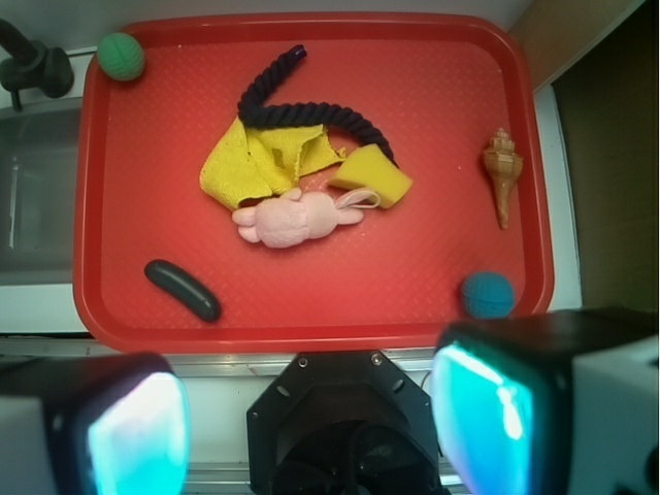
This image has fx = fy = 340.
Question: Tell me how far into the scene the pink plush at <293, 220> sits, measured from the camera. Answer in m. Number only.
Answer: 0.253

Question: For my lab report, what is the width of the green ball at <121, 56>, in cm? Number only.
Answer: 4.1

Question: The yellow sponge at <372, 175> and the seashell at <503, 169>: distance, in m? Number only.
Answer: 0.114

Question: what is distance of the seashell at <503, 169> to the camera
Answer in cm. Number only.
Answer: 27.9

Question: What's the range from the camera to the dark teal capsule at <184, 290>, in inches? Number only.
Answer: 10.7

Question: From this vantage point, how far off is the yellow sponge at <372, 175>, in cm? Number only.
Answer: 26.7

